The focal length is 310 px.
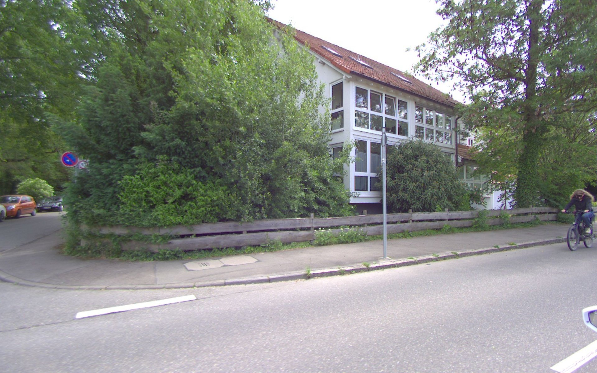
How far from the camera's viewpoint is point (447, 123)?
1864 centimetres

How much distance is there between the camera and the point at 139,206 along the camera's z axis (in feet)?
23.3

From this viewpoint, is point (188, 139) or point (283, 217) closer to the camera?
point (188, 139)

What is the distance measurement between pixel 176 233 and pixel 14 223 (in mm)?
12876

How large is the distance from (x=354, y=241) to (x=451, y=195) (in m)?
6.21

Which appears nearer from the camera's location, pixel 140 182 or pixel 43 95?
pixel 140 182

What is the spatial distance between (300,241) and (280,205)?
117 centimetres

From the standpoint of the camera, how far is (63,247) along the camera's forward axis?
771cm

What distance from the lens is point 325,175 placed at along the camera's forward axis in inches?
407

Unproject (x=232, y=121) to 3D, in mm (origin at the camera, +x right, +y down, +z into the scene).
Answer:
(-1687, -1602, 7586)

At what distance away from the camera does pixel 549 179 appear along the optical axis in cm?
1571

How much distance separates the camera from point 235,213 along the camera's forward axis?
8.06m

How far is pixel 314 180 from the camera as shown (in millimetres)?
10090

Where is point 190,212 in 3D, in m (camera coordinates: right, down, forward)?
(-2.66, 0.55, 7.41)

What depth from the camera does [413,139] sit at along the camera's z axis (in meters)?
13.1

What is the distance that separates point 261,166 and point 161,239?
3.00 metres

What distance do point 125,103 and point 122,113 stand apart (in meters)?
0.27

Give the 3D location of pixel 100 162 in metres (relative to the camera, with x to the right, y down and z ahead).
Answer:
(-4.81, -0.61, 7.36)

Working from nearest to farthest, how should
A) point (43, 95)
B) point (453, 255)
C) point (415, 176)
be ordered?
1. point (453, 255)
2. point (415, 176)
3. point (43, 95)

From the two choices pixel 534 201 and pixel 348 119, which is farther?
pixel 534 201

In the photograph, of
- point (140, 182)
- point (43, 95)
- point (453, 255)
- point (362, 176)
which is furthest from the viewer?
point (43, 95)

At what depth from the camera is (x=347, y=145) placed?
11.2 metres

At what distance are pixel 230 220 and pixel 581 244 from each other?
10530mm
